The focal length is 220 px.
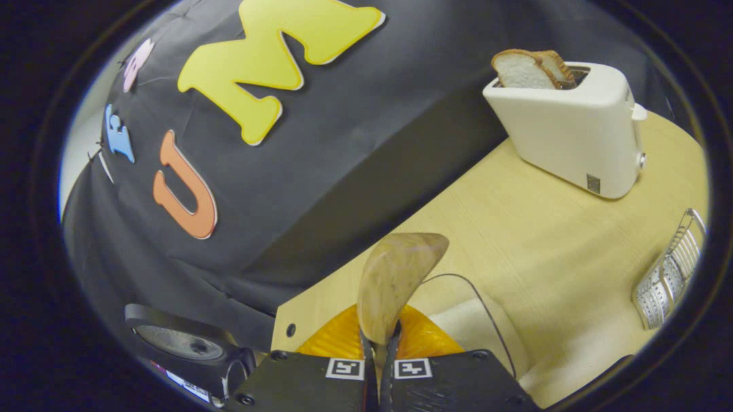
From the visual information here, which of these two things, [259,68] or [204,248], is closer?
[259,68]

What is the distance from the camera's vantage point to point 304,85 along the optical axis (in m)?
0.32

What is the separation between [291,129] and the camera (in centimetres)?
36.8

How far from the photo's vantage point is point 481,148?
1.313ft

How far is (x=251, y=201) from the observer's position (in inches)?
18.55

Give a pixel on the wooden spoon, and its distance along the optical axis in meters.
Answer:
[394,281], 0.089 meters

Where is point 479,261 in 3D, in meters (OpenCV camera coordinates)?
(0.158, 0.086, 0.277)

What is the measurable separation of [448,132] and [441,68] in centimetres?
13.2

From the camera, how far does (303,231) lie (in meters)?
0.52

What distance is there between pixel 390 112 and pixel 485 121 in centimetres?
18.1

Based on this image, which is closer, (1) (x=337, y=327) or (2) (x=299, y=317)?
(1) (x=337, y=327)

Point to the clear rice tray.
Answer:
(481, 335)

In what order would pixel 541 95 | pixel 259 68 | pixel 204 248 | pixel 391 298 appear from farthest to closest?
pixel 204 248, pixel 259 68, pixel 541 95, pixel 391 298

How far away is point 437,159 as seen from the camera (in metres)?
0.40

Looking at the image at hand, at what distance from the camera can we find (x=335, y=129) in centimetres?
36.4

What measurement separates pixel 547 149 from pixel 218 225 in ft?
2.44

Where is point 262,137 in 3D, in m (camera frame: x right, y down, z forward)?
(-0.199, -0.152, 0.378)

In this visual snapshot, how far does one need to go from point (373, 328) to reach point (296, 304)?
0.62m

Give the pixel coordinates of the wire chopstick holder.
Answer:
[672, 270]

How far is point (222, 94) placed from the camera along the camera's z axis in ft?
1.04
